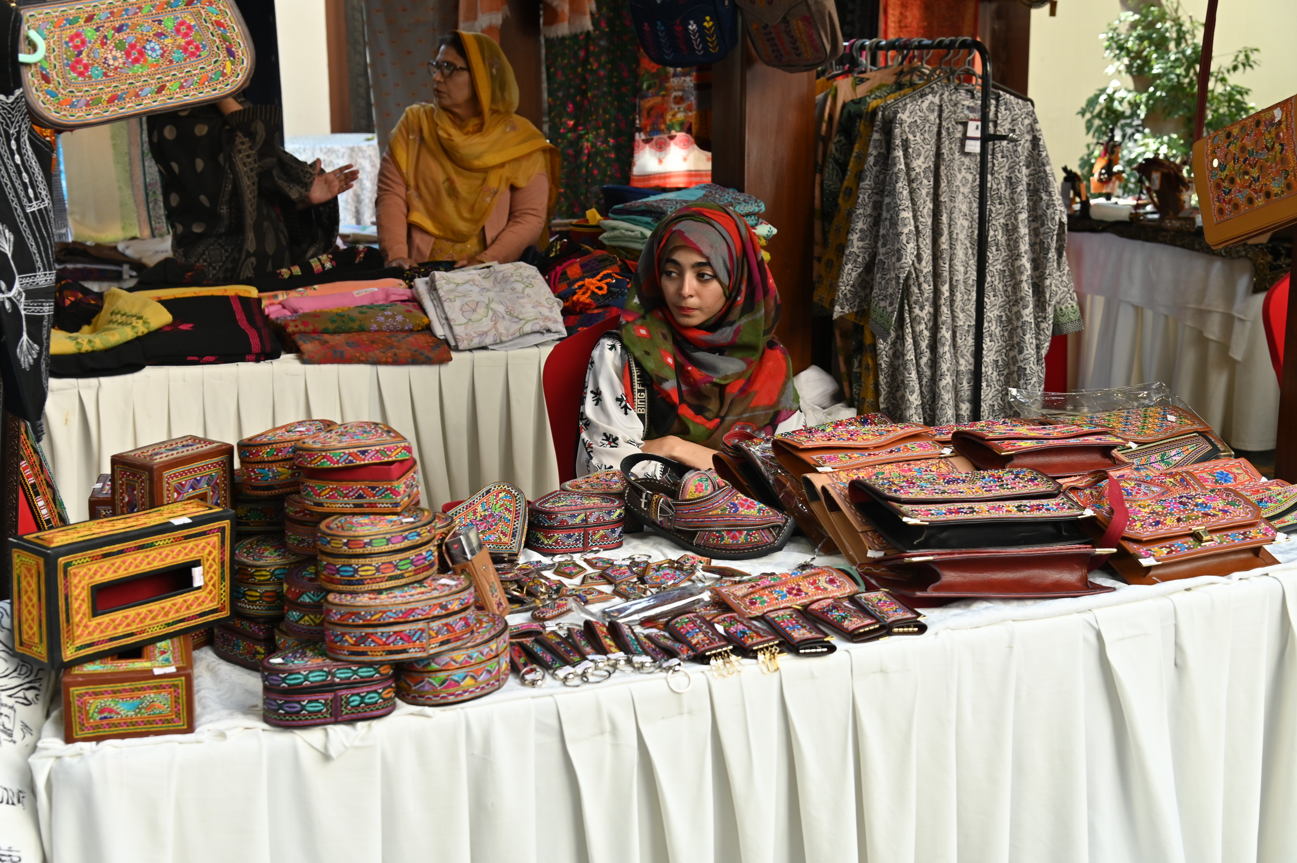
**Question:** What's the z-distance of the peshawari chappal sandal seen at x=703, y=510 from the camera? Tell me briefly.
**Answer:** I'd estimate 1.90 metres.

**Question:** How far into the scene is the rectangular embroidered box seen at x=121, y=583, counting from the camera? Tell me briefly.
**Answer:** Maybe 1.56 metres.

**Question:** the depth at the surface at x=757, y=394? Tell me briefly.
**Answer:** Looks like 2.54 metres.

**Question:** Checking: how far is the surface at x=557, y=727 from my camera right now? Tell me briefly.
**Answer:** Roughly 1.57 metres from the viewpoint.

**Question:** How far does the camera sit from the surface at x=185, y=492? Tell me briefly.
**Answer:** About 1.66 metres.

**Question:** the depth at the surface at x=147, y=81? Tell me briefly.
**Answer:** Its depth is about 1.61 metres.

